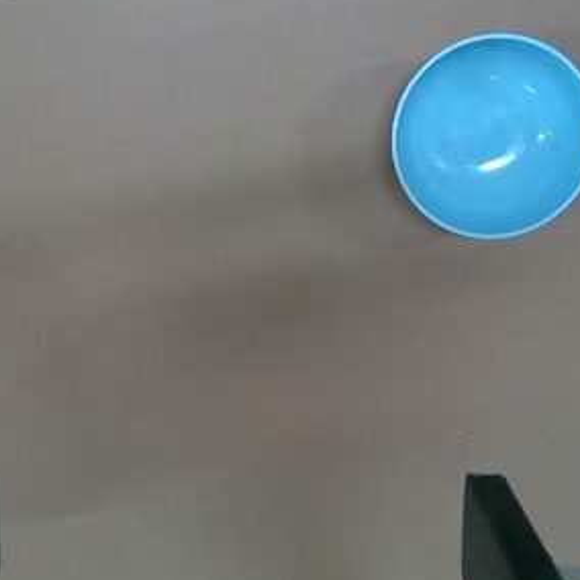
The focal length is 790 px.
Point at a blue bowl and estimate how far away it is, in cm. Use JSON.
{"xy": [497, 121], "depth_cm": 54.8}
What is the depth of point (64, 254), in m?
0.588
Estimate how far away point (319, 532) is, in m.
0.640
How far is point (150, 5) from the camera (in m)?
0.544
